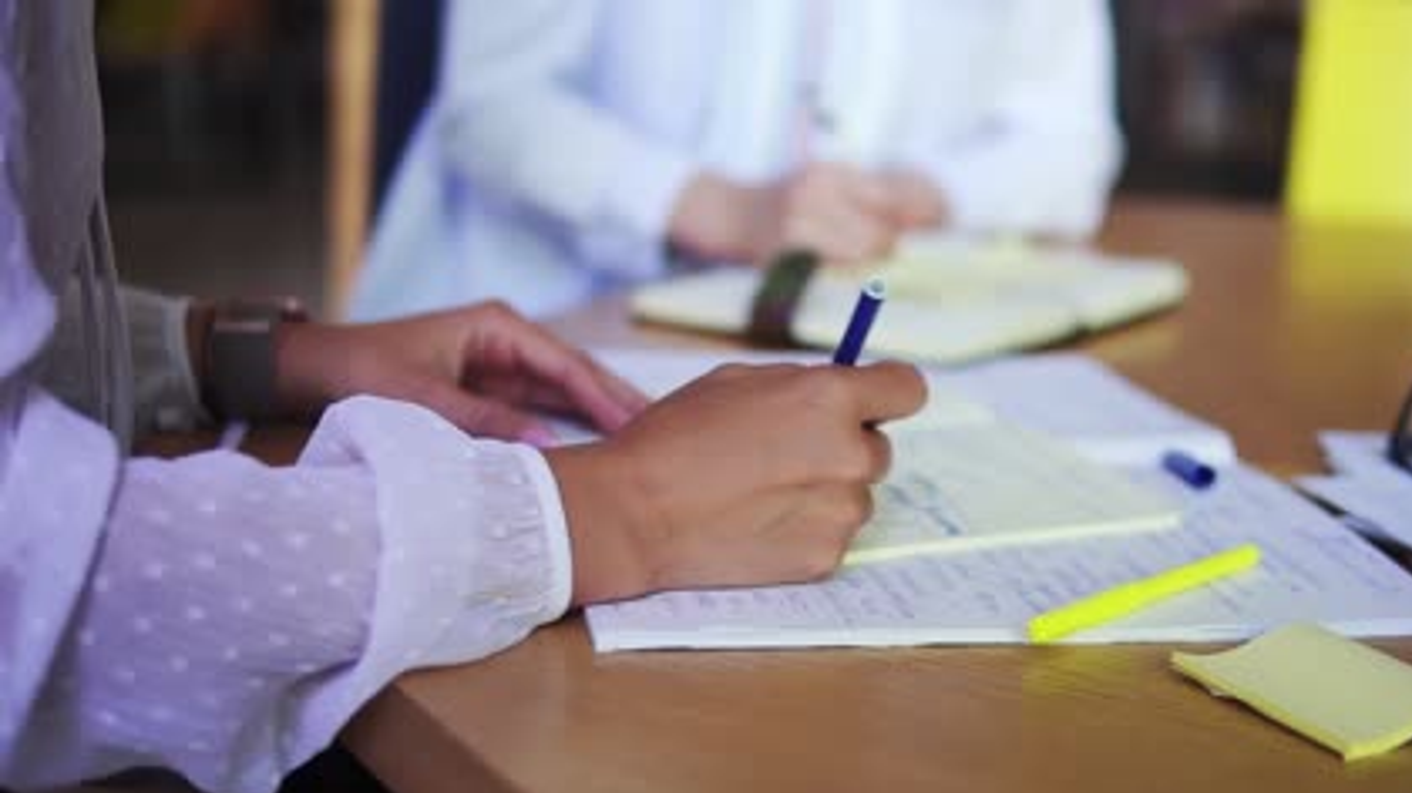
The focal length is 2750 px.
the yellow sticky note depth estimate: 0.833 m
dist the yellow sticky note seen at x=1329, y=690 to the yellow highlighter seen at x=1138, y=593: 0.090 m
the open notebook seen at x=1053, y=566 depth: 0.931 m
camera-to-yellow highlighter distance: 0.904 m
